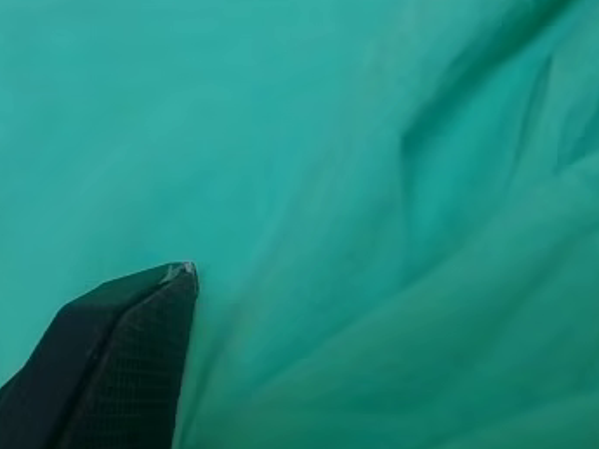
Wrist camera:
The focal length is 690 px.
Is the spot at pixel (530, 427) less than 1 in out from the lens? Nope
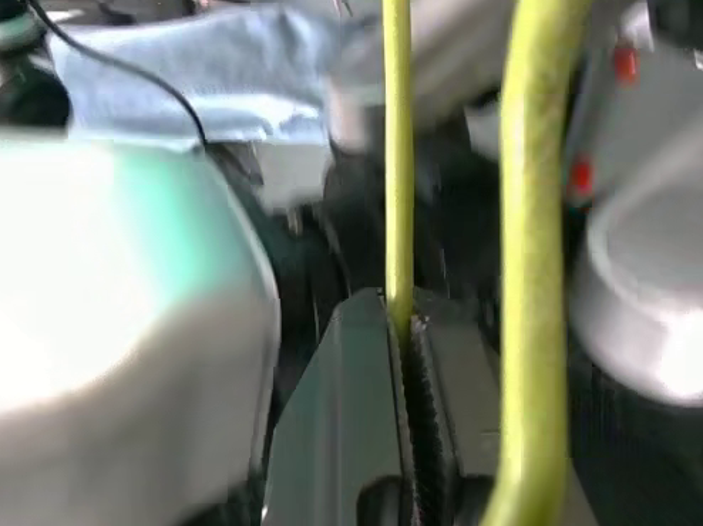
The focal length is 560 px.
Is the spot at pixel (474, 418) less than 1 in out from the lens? Nope
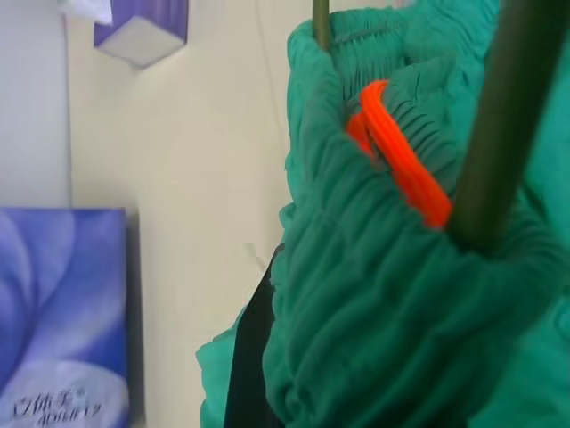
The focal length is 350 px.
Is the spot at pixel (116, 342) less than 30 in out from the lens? Yep
